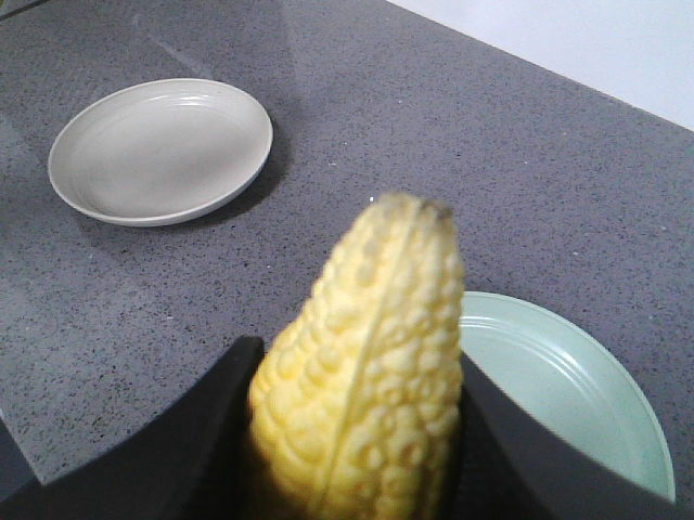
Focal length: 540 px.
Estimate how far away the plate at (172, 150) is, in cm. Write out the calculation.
Real size ≈ 19.4 cm
Edges: (49, 175), (271, 131)
Apparent size = √((271 − 49)² + (175 − 131)²) = 226 px
Depth = focal length × real size / apparent size = 540 × 19.4 / 226 = 46.4 cm
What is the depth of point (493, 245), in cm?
43.9
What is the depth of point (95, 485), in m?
0.064
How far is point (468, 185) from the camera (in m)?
0.485
